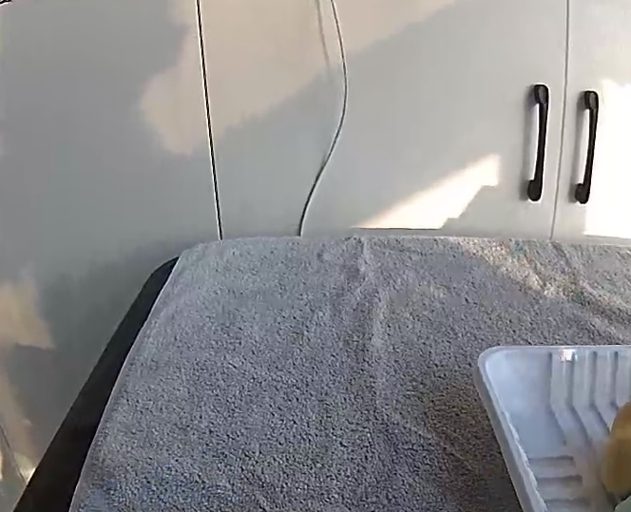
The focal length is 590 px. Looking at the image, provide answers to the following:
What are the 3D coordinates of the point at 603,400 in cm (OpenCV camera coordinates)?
(17.9, 8.0, 32.2)

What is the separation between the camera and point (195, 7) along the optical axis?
1.845 feet

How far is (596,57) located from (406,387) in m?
0.462

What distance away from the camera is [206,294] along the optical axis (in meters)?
0.469

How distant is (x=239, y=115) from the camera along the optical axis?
0.609 metres

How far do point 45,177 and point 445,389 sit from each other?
51.8 centimetres

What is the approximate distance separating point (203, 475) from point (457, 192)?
1.505ft

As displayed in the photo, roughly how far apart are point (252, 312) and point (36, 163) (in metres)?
0.368

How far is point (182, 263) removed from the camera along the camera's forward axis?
1.746 feet

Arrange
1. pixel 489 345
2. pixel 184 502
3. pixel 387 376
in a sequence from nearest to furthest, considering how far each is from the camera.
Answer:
pixel 184 502 → pixel 387 376 → pixel 489 345

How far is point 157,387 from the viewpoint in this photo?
13.68 inches

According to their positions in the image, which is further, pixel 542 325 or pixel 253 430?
pixel 542 325

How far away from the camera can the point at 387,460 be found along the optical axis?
28.4 centimetres

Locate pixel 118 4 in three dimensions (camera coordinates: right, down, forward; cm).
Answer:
(-19.9, -27.6, 55.8)

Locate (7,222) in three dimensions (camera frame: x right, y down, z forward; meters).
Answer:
(-0.373, -0.056, 0.652)

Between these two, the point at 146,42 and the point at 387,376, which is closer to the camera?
the point at 387,376

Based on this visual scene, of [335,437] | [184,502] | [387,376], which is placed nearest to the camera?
[184,502]

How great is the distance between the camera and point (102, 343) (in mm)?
719

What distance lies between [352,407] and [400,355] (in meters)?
0.065

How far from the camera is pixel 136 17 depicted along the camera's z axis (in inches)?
22.24

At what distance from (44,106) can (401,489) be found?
0.558 metres

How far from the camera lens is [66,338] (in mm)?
715
